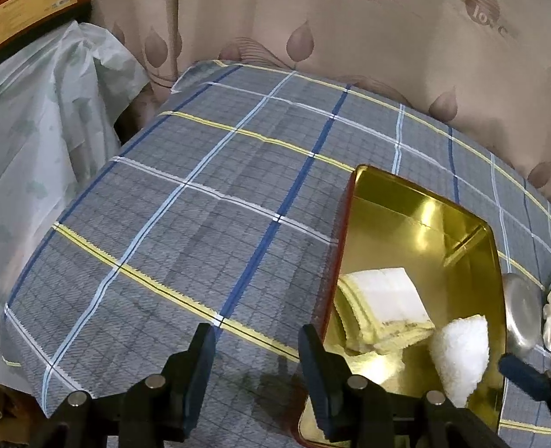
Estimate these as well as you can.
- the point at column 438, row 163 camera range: 14 inches.
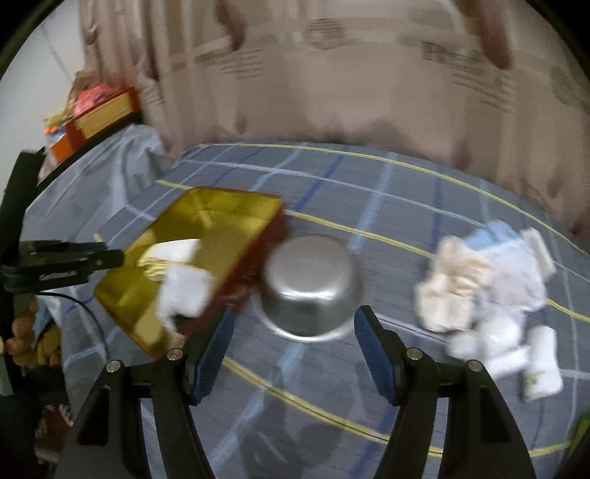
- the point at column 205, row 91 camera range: 20 inches.
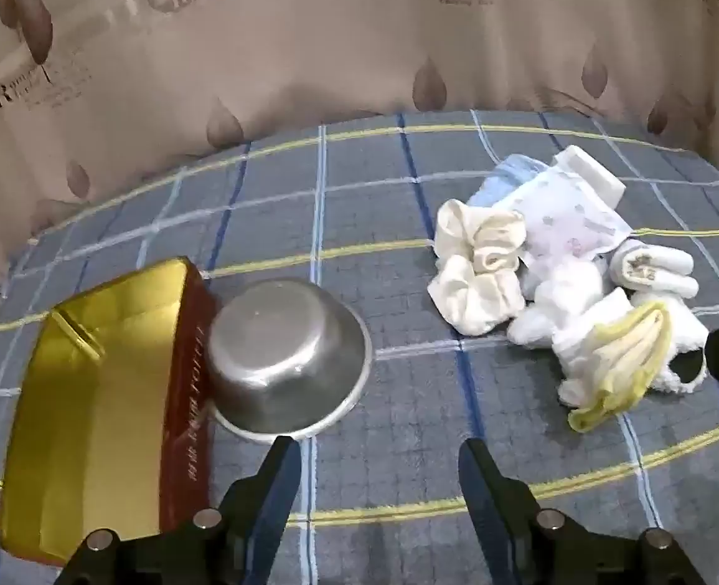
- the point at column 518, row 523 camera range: 3 inches.
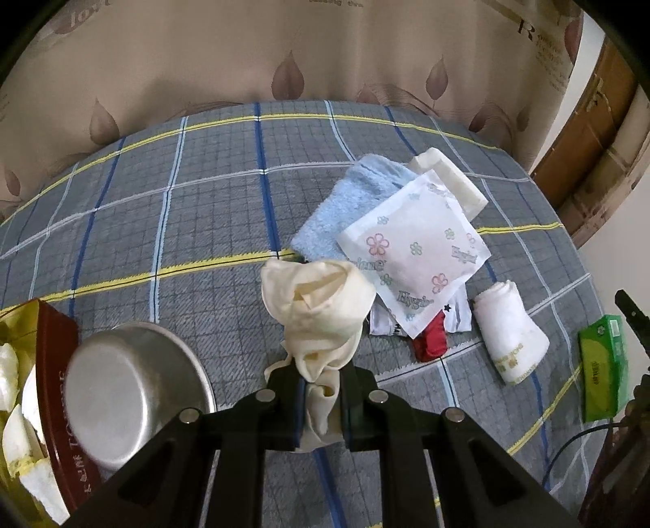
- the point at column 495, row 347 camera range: 6 inches.
